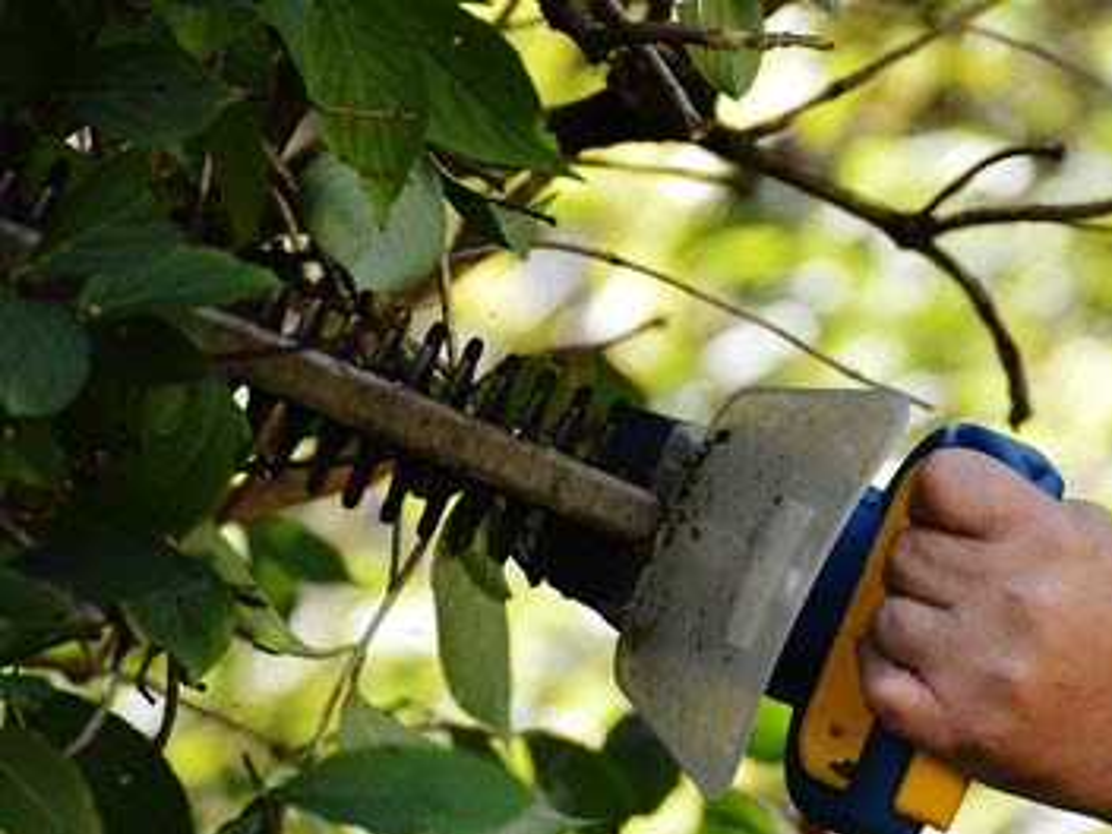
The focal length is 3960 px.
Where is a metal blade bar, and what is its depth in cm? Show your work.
Position in the image: (434, 431)
Edges: (194, 314), (655, 525)
Apparent size = sqrt((655 - 194)^2 + (525 - 314)^2) = 507 px
Actual size: about 18.1 cm
Distance from the camera = focal length * actual size / apparent size = 3960 * 18.1 / 507 = 141.4 cm
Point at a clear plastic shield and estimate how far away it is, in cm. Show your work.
Position in the image: (743, 563)
Edges: (661, 740), (826, 393)
Apparent size = sqrt((826 - 661)^2 + (740 - 393)^2) = 384 px
Actual size: about 14.5 cm
Distance from the camera = focal length * actual size / apparent size = 3960 * 14.5 / 384 = 149.5 cm
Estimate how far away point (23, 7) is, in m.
1.190
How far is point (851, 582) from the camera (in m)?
1.521
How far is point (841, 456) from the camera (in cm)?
147.3
